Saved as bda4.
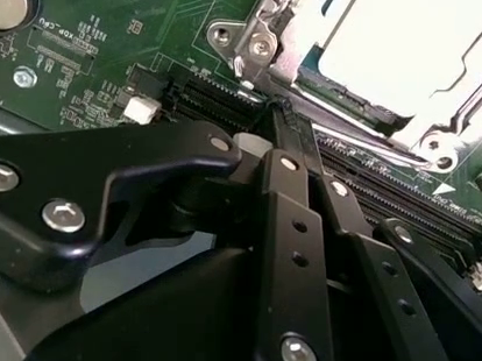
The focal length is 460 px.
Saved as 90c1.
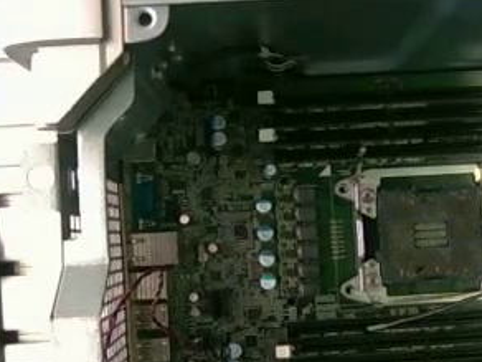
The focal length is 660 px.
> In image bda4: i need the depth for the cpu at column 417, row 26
136 millimeters
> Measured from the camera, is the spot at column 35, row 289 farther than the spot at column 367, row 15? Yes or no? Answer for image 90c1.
yes
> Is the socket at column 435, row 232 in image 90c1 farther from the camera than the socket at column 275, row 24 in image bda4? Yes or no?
yes
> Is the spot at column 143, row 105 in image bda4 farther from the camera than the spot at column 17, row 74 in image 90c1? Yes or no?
no
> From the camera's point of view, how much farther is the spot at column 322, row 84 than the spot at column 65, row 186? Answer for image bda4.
73 millimeters
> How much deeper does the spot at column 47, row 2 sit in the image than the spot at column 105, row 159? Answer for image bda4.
55 millimeters
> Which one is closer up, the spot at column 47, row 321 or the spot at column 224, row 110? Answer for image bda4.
the spot at column 47, row 321
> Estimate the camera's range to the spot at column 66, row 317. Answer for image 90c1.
209 millimeters
